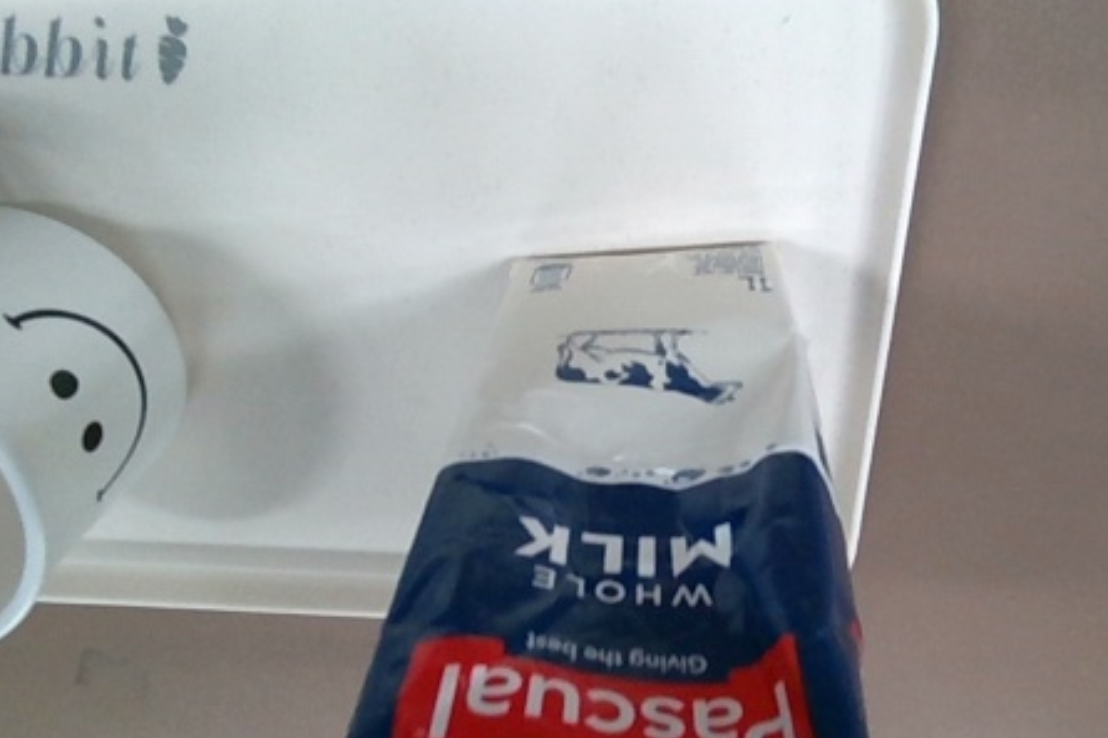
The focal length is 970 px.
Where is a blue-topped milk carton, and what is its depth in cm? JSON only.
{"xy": [624, 595], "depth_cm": 13.0}
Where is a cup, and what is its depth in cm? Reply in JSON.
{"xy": [13, 421], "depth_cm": 20.5}
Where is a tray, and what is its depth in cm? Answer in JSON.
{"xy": [386, 147], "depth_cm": 25.5}
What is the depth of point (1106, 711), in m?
0.358
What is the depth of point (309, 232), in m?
0.266
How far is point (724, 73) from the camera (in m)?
0.245
